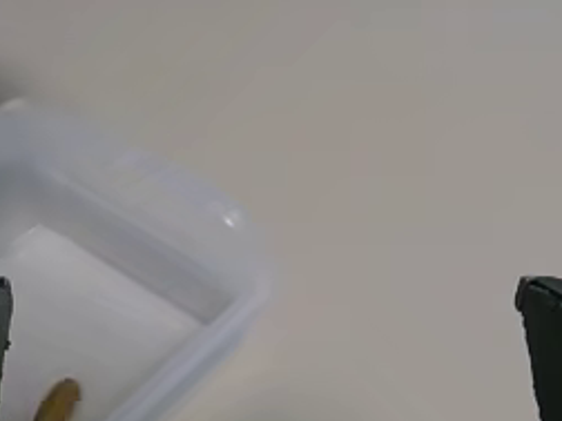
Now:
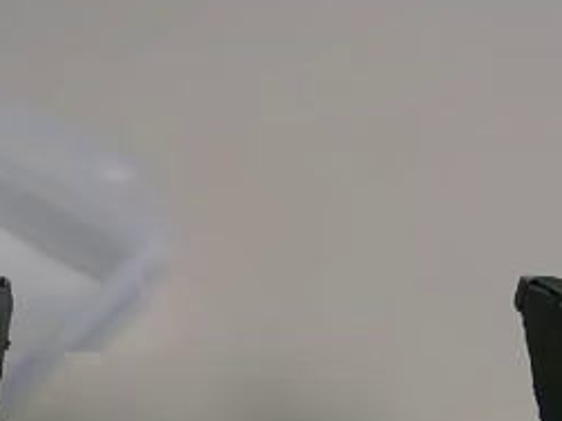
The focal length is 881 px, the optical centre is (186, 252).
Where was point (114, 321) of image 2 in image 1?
[218, 365]
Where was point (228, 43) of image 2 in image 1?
[333, 94]
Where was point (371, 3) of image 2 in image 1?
[476, 65]
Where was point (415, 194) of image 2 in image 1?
[521, 262]
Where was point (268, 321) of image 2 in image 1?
[372, 378]
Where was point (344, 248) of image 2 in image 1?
[448, 311]
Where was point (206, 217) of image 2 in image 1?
[310, 267]
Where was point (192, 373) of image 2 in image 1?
out of view
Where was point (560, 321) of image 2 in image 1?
on the gripper
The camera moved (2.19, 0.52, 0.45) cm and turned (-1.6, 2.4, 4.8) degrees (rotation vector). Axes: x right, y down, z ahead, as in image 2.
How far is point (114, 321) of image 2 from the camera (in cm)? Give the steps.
Same point in image 1: (218, 365)
Lens distortion: small
With the camera's turn undone = (218, 365) rotated by (1.6, -2.4, -4.8) degrees = (189, 338)
Shift in x = 189 - 114 = 75 px
Pixels from centre = 189 - 186 = 3 px
Depth = (focal length * move right - pixels from centre * move ahead) / shift = (881 * 2.19 - 3 * 0.45) / 75 = (1929.39 - 1.35) / 75 = 1928.04 / 75 = 25.7 cm
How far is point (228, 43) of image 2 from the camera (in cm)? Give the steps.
Same point in image 1: (333, 94)
Lens distortion: small
With the camera's turn undone = (333, 94) rotated by (1.6, -2.4, -4.8) degrees = (281, 59)
Shift in x = 281 - 228 = 53 px
Pixels from centre = 281 - 186 = 95 px
Depth = (focal length * move right - pixels from centre * move ahead) / shift = (881 * 2.19 - 95 * 0.45) / 53 = (1929.39 - 42.75) / 53 = 1886.64 / 53 = 35.6 cm
